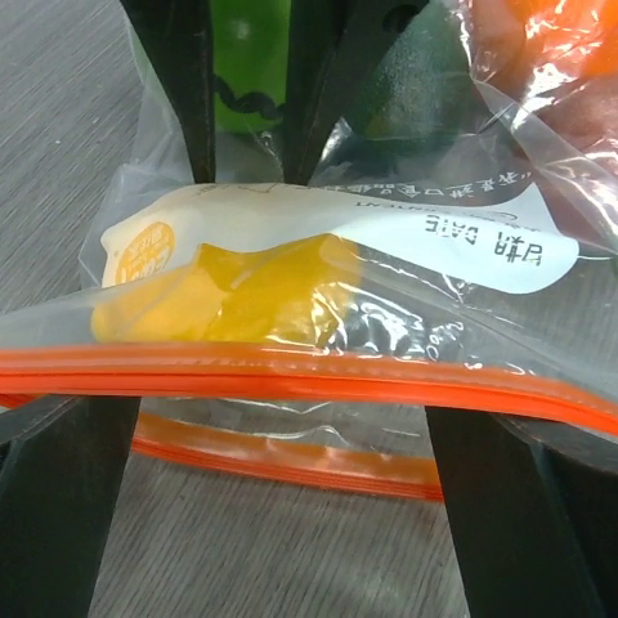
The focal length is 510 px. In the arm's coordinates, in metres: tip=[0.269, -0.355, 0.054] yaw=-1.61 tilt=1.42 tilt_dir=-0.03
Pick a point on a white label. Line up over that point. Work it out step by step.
White label: at (507, 247)
Going straight down, the gripper lands at: (281, 368)
Error right in the image ~ 0.055 m
Error up in the image ~ 0.010 m
Image right, in the arm's axes = (cos(yaw), sin(yaw)) = (cos(-1.61), sin(-1.61)) = (-0.039, -0.999)
Image up, in the arm's axes = (-sin(yaw), cos(yaw)) = (0.999, -0.039)
Move = error right * image right + error up * image up = 0.055 * (-0.039, -0.999) + 0.010 * (0.999, -0.039) = (0.008, -0.055) m
Goal = tip + move = (0.269, -0.355) + (0.008, -0.055) = (0.277, -0.410) m
Distance to move = sqrt(0.008**2 + (-0.055)**2) = 0.056 m
Lined up to begin with (within 0.02 m)? 0.056 >= 0.02, so no
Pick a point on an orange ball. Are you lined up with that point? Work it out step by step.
Orange ball: at (533, 45)
Going straight down, the gripper lands at: (281, 368)
Error right in the image ~ 0.096 m
Error up in the image ~ 0.124 m
Image right, in the arm's axes = (cos(yaw), sin(yaw)) = (cos(-1.61), sin(-1.61)) = (-0.039, -0.999)
Image up, in the arm's axes = (-sin(yaw), cos(yaw)) = (0.999, -0.039)
Move = error right * image right + error up * image up = 0.096 * (-0.039, -0.999) + 0.124 * (0.999, -0.039) = (0.120, -0.101) m
Goal = tip + move = (0.269, -0.355) + (0.120, -0.101) = (0.389, -0.456) m
Distance to move = sqrt(0.120**2 + (-0.101)**2) = 0.157 m
Lined up (within 0.02 m)? 0.157 >= 0.02, so no
